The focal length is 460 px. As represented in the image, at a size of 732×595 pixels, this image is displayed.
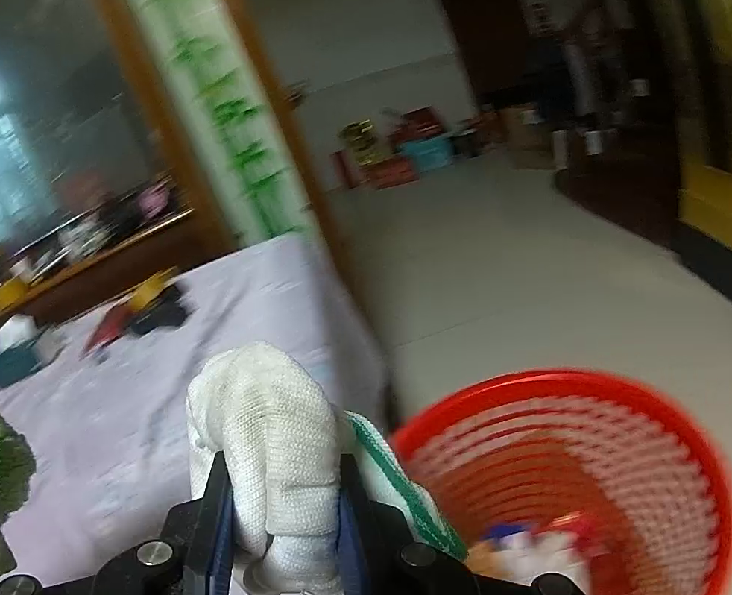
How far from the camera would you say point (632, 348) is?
1.41 m

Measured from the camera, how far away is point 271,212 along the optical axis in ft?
3.86

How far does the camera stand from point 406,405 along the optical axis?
152.5cm

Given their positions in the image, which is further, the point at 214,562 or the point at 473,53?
the point at 473,53

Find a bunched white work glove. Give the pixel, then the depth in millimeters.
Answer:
(281, 466), 96 millimeters

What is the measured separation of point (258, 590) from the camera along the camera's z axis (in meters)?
0.09

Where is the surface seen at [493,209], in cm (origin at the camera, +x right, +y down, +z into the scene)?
(83.6, -56.9, 285.4)

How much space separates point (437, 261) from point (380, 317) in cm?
54.3

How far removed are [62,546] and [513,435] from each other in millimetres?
361

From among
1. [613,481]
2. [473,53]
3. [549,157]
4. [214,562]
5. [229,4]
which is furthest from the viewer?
[473,53]

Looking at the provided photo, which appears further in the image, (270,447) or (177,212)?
(177,212)

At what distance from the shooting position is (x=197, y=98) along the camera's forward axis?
1.02m

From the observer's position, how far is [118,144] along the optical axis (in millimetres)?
1012

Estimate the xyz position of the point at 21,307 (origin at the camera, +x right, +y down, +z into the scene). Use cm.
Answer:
(-86.9, 0.4, 93.1)

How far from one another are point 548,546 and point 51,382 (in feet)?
2.30

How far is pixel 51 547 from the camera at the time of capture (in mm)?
273

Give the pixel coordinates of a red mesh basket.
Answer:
(654,429)

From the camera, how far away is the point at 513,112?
3.23 m

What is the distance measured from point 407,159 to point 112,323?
12.154ft
